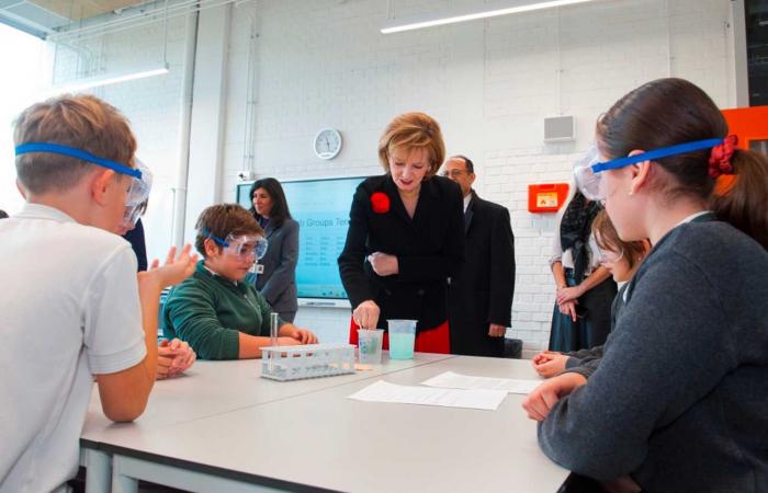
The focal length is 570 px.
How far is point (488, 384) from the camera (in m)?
1.44
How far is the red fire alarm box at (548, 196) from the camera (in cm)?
419.9
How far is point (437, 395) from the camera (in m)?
1.26
